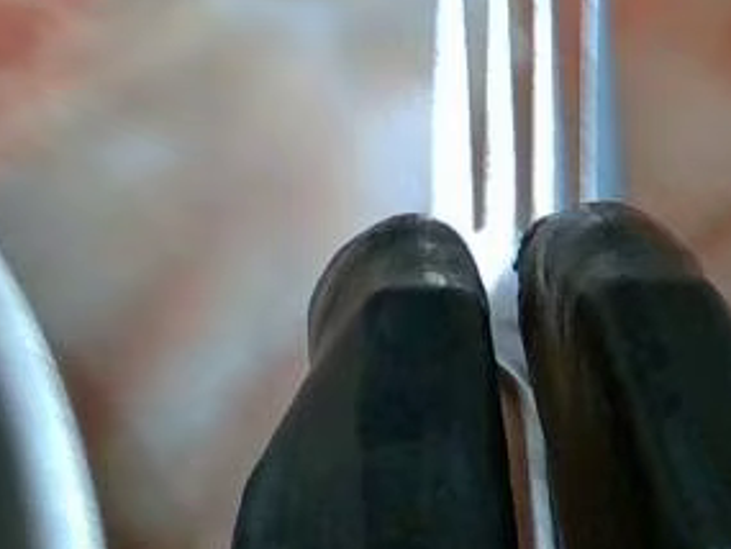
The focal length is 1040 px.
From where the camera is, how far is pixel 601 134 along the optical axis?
0.437 ft

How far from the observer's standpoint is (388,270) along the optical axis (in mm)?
87

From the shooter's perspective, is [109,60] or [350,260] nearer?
[350,260]

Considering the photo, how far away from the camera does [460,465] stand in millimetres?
63

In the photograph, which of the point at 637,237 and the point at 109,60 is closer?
the point at 637,237

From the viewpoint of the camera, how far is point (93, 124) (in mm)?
143

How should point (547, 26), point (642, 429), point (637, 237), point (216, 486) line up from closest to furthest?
1. point (642, 429)
2. point (637, 237)
3. point (216, 486)
4. point (547, 26)

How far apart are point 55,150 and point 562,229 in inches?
3.01

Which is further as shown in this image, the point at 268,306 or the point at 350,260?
the point at 268,306

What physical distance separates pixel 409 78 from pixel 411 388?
8.0cm

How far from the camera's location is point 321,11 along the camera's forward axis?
0.150 metres

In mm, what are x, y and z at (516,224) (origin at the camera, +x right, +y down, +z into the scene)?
(19, -6, 129)

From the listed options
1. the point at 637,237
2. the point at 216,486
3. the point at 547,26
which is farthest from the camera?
the point at 547,26

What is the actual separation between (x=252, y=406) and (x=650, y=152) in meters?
0.059

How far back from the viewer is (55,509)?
8.7 cm

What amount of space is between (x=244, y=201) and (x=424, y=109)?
2.7 centimetres

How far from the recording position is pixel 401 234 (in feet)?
0.316

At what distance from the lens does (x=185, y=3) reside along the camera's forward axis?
0.504 feet

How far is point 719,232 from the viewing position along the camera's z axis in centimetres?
12.5

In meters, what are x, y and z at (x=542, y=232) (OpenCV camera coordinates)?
(0.018, -0.004, 0.103)

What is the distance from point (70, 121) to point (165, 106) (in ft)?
0.045

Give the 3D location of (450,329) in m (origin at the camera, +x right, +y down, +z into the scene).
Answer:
(0.006, 0.004, 0.076)
